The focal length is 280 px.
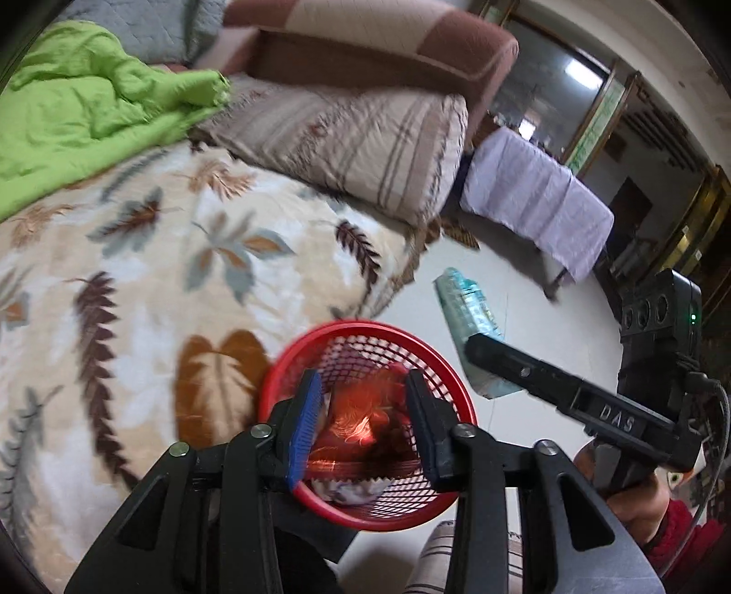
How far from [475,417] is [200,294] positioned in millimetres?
309

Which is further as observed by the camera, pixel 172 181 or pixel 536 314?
pixel 536 314

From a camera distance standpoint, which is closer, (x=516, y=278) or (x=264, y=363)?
(x=264, y=363)

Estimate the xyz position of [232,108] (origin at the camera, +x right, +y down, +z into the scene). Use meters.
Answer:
(-0.316, -0.472, 0.499)

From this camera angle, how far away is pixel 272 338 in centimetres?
26.3

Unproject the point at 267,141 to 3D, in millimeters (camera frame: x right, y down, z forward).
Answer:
(-196, -332, 479)

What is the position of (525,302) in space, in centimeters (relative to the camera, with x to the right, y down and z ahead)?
(95.9, -1.3, 148.0)

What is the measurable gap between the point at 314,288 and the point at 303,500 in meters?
0.229

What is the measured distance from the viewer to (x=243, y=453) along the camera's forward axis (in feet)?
0.214

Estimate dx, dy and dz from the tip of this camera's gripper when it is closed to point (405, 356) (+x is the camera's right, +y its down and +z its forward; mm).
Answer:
(47, 24, 185)

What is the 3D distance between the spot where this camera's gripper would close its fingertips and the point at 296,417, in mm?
51

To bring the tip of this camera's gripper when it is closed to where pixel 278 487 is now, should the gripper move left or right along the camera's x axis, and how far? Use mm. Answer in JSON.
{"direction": "left", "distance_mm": 24}

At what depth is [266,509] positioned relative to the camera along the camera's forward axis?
0.052 metres

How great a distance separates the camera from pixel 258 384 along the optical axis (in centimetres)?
23.3

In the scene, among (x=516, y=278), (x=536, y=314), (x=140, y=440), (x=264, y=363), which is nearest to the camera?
(x=140, y=440)

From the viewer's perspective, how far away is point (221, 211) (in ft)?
1.154

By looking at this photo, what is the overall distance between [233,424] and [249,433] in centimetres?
16.4

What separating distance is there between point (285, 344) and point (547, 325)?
163.6 centimetres

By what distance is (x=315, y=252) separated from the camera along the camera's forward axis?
0.360m

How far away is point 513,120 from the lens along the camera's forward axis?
2285 mm

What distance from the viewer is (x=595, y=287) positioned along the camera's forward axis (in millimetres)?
2405

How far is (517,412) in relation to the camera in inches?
34.47

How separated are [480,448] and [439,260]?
4.517 feet

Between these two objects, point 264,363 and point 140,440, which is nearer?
point 140,440

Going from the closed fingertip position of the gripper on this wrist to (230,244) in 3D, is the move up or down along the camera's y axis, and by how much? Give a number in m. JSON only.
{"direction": "up", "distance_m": 0.109}

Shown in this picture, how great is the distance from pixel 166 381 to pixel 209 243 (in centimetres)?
18.3

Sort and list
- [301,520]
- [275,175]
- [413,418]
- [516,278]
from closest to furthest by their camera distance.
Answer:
1. [413,418]
2. [301,520]
3. [275,175]
4. [516,278]
